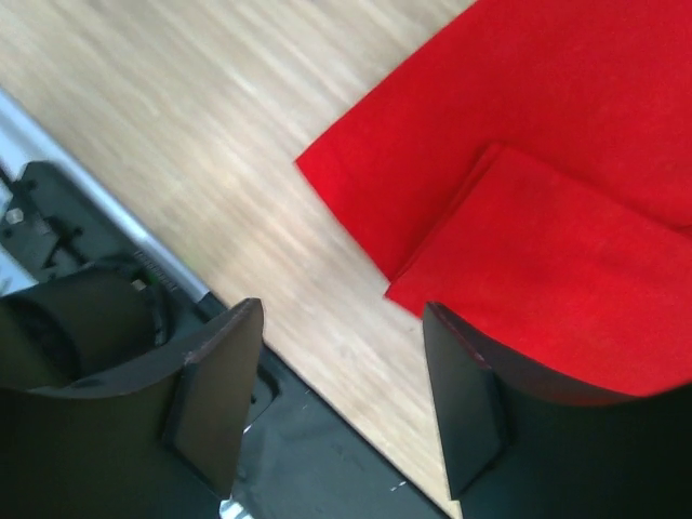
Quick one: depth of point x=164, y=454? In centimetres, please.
7.0 centimetres
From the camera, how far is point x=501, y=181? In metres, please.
0.183 metres
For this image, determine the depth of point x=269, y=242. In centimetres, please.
22.4 centimetres
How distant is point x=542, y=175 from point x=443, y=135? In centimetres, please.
4.5 centimetres
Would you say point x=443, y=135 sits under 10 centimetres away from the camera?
no
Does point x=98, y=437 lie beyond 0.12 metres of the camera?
no
